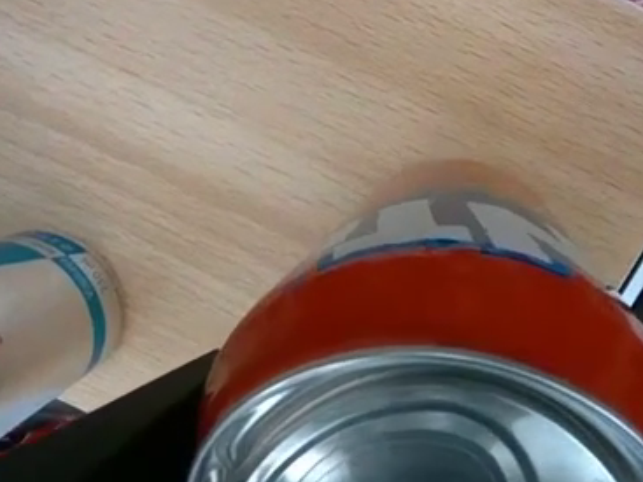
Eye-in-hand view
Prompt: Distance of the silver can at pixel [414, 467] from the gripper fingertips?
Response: ~3.8 cm

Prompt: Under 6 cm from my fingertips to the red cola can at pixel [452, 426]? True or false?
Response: true

